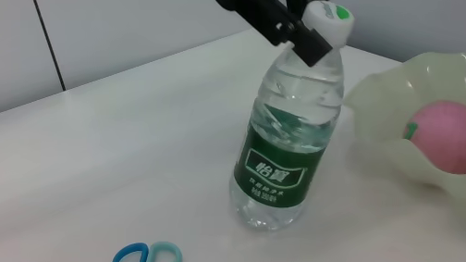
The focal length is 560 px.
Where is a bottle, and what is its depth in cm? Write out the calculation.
Location: (297, 106)
Endpoints: (251, 226), (336, 6)
Size in pixels = √((336 - 251)² + (226 - 6)²) = 236 px
True size ≈ 17.9 cm
Depth = focal length × true size / size in pixels = 560 × 17.9 / 236 = 42.5 cm
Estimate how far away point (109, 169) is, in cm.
58.3
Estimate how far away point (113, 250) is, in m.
0.454
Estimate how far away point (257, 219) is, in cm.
42.9
